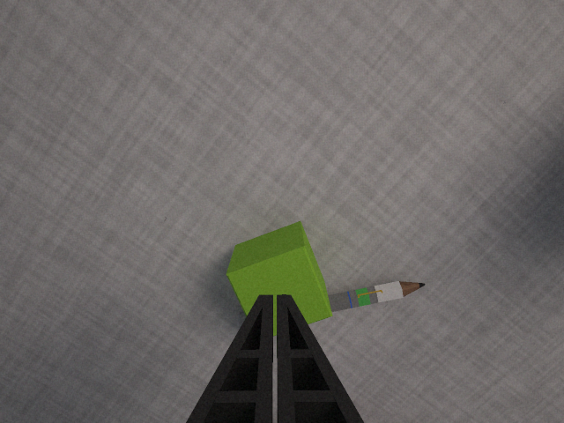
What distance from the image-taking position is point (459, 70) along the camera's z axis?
17.9cm

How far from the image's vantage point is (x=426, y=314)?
0.710 feet

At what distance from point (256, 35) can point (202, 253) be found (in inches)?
4.45

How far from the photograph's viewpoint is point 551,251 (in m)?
0.206

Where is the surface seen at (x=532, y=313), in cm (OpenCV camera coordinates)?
(14.3, 5.8, 21.6)

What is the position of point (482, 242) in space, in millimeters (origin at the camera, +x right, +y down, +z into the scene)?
(108, 17, 204)

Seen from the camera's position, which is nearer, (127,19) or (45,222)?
(127,19)

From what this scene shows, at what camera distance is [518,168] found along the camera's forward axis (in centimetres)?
19.3

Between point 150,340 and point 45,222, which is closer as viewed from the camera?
point 45,222

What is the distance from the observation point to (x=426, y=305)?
215mm

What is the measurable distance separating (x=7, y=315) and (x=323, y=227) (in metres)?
0.187

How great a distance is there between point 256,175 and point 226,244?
1.62 inches

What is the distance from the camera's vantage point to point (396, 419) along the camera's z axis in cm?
23.8

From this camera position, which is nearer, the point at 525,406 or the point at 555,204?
the point at 555,204

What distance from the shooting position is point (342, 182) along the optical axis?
19.5 centimetres

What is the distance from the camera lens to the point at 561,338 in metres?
0.221
